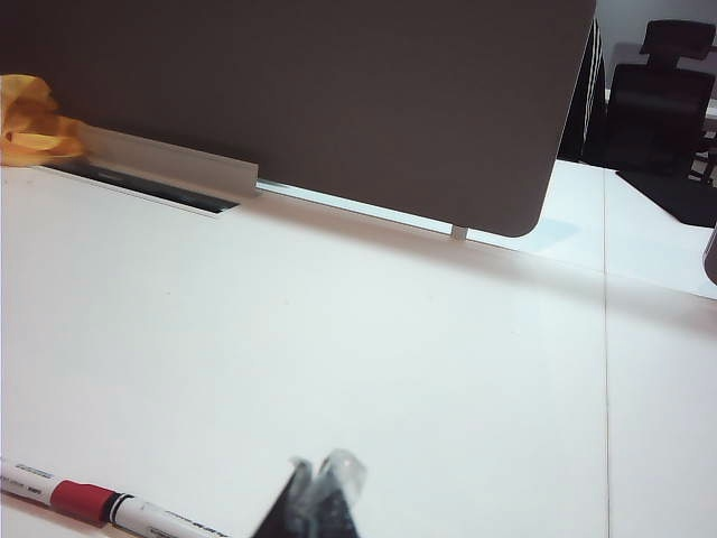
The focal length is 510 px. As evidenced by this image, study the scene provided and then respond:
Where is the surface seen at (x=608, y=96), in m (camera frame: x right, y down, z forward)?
(1.286, -0.900, 2.703)

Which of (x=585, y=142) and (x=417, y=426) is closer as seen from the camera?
(x=417, y=426)

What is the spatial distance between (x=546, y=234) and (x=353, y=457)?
56.9 centimetres

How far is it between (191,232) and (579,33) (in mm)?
524

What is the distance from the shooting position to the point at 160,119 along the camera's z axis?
2.786ft

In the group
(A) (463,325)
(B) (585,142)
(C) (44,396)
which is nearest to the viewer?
(C) (44,396)

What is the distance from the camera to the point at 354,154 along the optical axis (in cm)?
74.4

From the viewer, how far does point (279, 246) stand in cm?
65.0

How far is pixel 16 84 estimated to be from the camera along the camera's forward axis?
81.4 centimetres

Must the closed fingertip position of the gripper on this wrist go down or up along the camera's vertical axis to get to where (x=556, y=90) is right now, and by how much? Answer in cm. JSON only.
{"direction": "up", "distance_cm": 25.0}

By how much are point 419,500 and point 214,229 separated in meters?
0.470

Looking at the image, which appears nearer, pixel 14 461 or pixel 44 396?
pixel 14 461

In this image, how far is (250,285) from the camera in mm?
549

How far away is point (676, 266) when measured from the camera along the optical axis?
0.733m

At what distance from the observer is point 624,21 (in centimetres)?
392.5

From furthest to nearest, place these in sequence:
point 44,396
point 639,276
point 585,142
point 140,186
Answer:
point 585,142 → point 140,186 → point 639,276 → point 44,396

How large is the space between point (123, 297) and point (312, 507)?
462 mm

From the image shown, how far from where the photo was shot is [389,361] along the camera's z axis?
450 millimetres

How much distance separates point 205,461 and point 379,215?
0.522 m

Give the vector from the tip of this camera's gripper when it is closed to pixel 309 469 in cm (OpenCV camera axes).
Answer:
(-2.7, 9.4, 23.7)

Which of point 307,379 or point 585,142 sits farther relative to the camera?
point 585,142

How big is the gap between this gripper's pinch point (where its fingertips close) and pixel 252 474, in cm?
25.5

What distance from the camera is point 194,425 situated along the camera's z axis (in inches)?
14.01

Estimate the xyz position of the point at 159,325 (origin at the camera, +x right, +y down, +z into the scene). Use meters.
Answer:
(-0.186, 0.053, 0.462)

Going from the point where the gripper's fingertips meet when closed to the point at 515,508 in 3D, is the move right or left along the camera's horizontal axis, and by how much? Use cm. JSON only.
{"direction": "right", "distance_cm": 10.4}

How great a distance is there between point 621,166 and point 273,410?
109.90 inches

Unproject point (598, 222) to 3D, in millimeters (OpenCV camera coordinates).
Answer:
(403, -78, 883)
